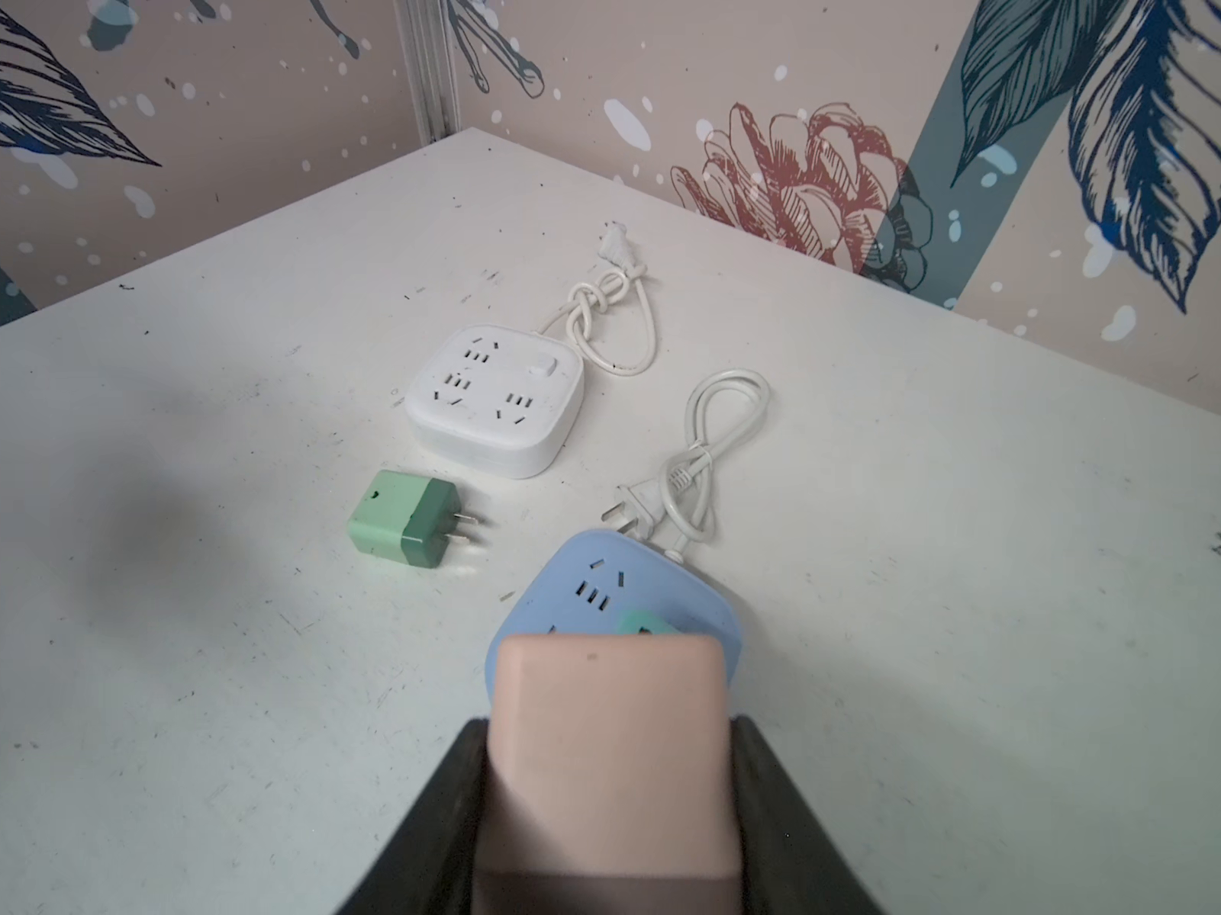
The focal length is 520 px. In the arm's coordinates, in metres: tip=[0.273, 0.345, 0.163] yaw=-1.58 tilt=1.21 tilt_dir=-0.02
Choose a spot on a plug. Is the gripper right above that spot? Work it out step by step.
Plug: at (405, 522)
Going straight down, the gripper lands at: (603, 742)
Gap right in the picture: about -0.098 m
Gap up in the picture: about 0.125 m
Picture right, in the arm's axes = (cos(yaw), sin(yaw)) = (cos(-1.58), sin(-1.58)) = (-0.009, -1.000)
Picture up, in the arm's axes = (-sin(yaw), cos(yaw)) = (1.000, -0.009)
Move = gap right * picture right + gap up * picture up = -0.098 * (-0.009, -1.000) + 0.125 * (1.000, -0.009) = (0.126, 0.097) m
New position = tip + move = (0.273, 0.345) + (0.126, 0.097) = (0.399, 0.442) m
Length of the move = sqrt(0.126^2 + 0.097^2) = 0.159 m
Lined up (within 0.02 m)? 0.159 >= 0.02, so no
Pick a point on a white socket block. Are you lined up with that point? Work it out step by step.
White socket block: at (497, 392)
Going straight down, the gripper lands at: (603, 742)
Gap right in the picture: about -0.063 m
Gap up in the picture: about 0.213 m
Picture right, in the arm's axes = (cos(yaw), sin(yaw)) = (cos(-1.58), sin(-1.58)) = (-0.009, -1.000)
Picture up, in the arm's axes = (-sin(yaw), cos(yaw)) = (1.000, -0.009)
Move = gap right * picture right + gap up * picture up = -0.063 * (-0.009, -1.000) + 0.213 * (1.000, -0.009) = (0.214, 0.061) m
New position = tip + move = (0.273, 0.345) + (0.214, 0.061) = (0.487, 0.406) m
Length of the move = sqrt(0.214^2 + 0.061^2) = 0.223 m
Lined up (within 0.02 m)? 0.223 >= 0.02, so no
